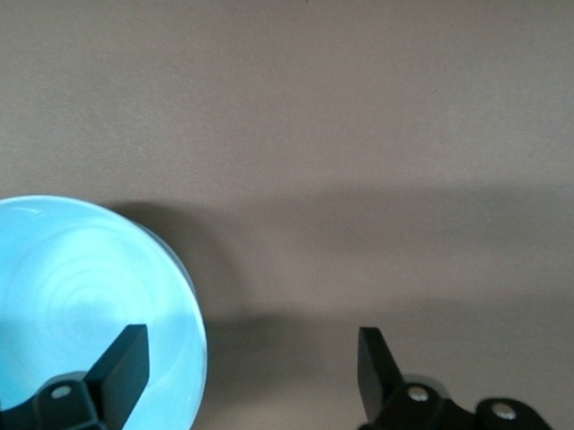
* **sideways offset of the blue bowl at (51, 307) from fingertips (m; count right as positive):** -0.09
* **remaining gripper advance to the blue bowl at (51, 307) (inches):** 1
